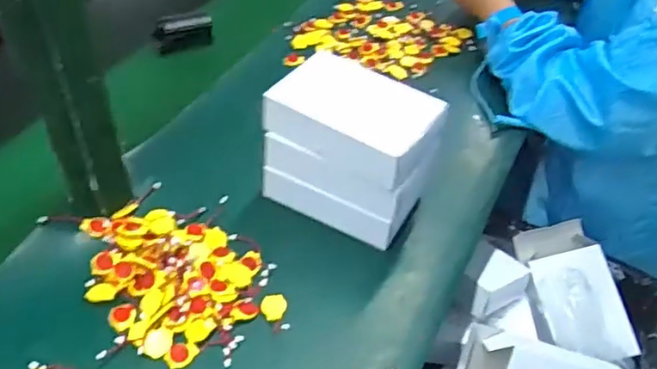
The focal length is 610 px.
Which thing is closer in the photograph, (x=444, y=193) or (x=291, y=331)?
(x=291, y=331)

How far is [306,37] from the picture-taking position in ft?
2.728

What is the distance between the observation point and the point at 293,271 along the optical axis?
55.1 cm

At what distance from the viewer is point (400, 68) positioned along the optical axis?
2.645 feet

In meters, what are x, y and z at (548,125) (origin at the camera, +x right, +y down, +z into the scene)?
(0.261, -0.070, 0.728)

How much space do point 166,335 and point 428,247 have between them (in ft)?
0.843

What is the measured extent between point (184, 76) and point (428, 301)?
0.481 meters

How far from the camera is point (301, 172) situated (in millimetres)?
565

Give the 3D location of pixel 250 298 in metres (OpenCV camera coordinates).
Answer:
(-0.066, 0.098, 0.517)

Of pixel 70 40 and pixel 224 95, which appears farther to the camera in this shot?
pixel 224 95

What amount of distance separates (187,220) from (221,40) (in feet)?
1.116

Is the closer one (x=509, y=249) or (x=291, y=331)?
(x=291, y=331)

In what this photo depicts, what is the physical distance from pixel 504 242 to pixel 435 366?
7.56 inches

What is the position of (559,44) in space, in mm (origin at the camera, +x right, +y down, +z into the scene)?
(280, -170, 745)

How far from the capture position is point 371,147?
49.7 centimetres

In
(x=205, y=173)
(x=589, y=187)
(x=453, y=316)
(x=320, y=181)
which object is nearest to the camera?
(x=320, y=181)

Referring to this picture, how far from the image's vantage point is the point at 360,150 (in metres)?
0.510

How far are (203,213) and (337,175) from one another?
13.9 cm

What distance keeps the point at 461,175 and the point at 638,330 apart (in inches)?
11.98

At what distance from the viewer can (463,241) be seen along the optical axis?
593mm

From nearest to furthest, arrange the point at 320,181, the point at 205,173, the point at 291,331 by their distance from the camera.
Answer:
the point at 291,331 → the point at 320,181 → the point at 205,173

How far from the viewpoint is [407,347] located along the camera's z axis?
19.58 inches

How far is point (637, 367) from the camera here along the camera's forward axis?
67.5 cm
